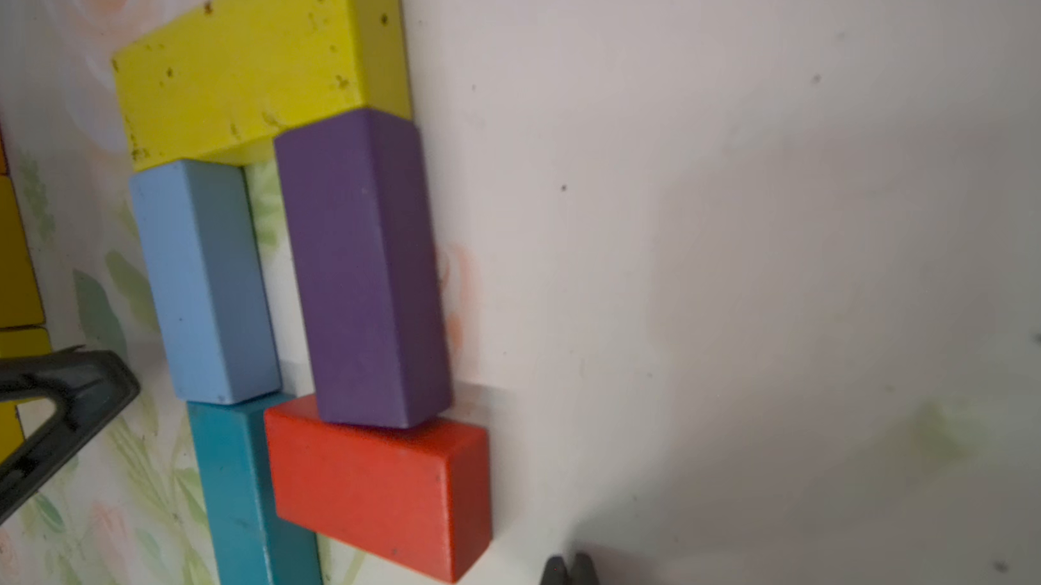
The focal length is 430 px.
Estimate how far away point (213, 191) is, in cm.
11.6
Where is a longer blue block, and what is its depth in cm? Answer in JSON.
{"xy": [264, 549], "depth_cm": 12.6}
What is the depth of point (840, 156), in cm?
6.6
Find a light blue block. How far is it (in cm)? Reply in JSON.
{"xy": [191, 202], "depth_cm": 11.2}
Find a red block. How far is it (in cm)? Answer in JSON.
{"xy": [388, 490], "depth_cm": 9.9}
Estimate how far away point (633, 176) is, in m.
0.078
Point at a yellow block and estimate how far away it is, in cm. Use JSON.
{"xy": [285, 53], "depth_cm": 8.9}
